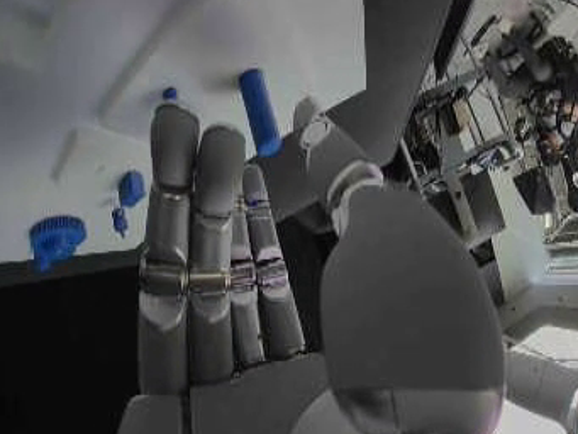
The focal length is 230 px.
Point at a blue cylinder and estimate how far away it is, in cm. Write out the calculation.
Location: (258, 112)
Opposite edges: (248, 69), (272, 156)
Apparent span = √((272 - 248)² + (156 - 69)²) = 90 px
True span ≈ 4.7 cm
Distance = focal length × true span / apparent span = 230 × 4.7 / 90 = 12.0 cm
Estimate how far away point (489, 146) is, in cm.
98.0
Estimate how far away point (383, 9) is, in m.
0.127
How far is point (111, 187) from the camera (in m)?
0.153
